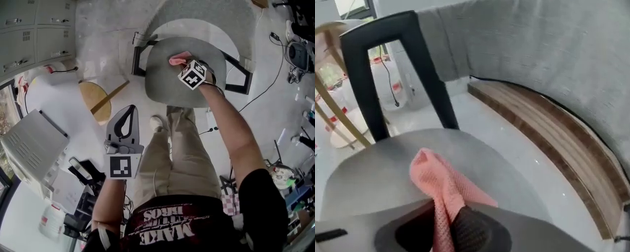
| the spot at pixel 484,78 depth value | 7.4 in |
| measured depth of the spot at pixel 404,99 | 37.6 in |
| the spot at pixel 480,130 depth estimate | 32.1 in |
| closer to camera (the spot at pixel 535,111 vs the spot at pixel 446,53) | the spot at pixel 446,53 |
| distance from camera to the spot at pixel 404,53 | 24.3 in |
